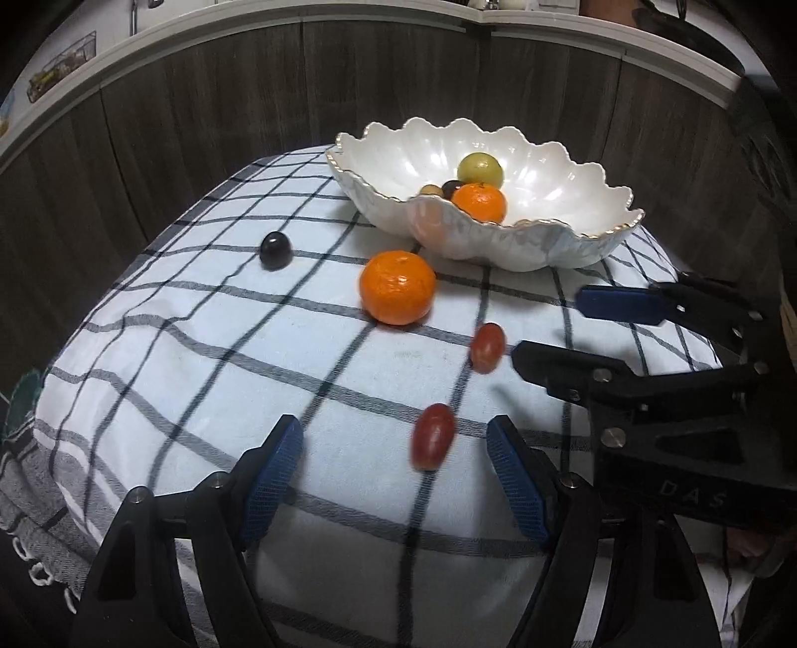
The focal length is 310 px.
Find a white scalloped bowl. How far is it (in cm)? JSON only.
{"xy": [566, 199], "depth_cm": 26.9}
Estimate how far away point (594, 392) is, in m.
0.079
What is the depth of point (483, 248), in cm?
16.7
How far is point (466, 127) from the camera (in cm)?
30.9
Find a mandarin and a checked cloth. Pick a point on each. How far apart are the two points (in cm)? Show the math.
Mandarin: at (397, 282), depth ~ 15.7 cm
Checked cloth: at (187, 363), depth ~ 15.2 cm
Offset in the image plane ~ 13.2 cm
Depth offset = 15.7 - 15.2 = 0.5 cm
Straight-line distance = sqrt(offset in the image plane**2 + depth offset**2) = sqrt(13.2**2 + 0.5**2) = 13.2 cm
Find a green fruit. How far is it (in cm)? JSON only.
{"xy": [479, 167], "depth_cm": 24.8}
